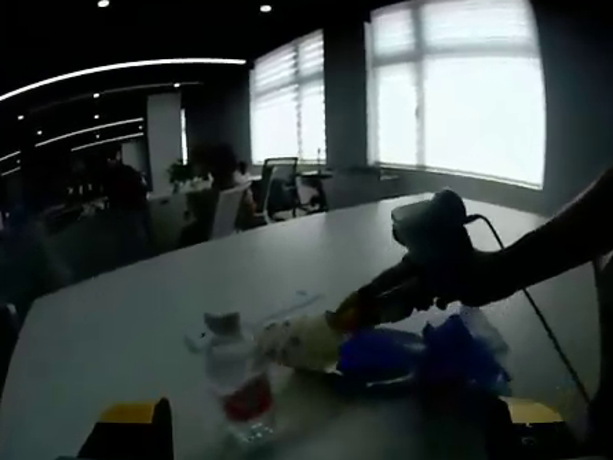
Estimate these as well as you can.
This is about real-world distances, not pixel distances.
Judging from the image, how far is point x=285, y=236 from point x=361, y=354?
61.9 centimeters
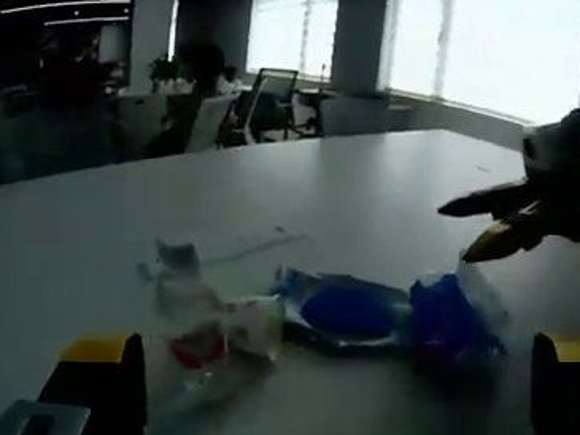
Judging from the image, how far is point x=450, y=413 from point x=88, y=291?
48.5 centimeters
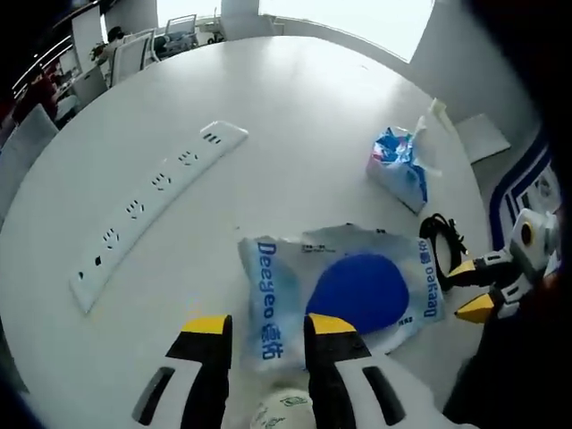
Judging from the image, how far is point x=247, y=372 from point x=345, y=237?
14.3 centimeters
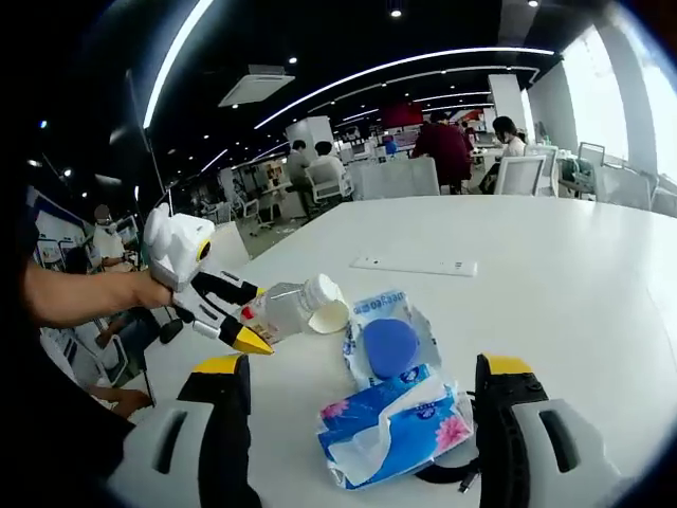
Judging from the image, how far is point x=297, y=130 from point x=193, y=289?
589.5 centimeters
